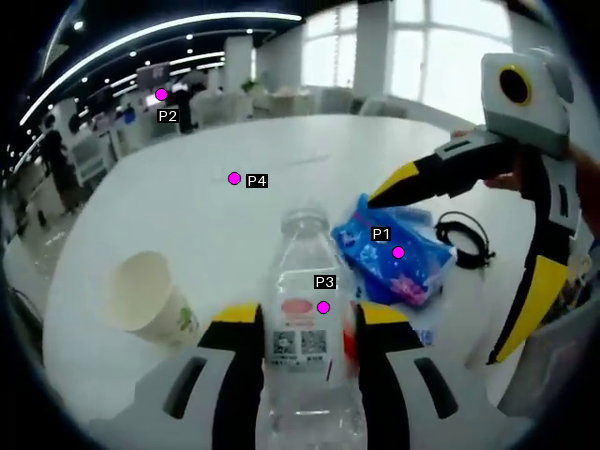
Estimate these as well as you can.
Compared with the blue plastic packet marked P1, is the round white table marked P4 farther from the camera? Yes.
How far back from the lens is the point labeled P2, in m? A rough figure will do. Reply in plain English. Close to 1.89 m.
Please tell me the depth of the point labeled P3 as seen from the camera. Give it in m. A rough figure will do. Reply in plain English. Depth: 0.09 m.
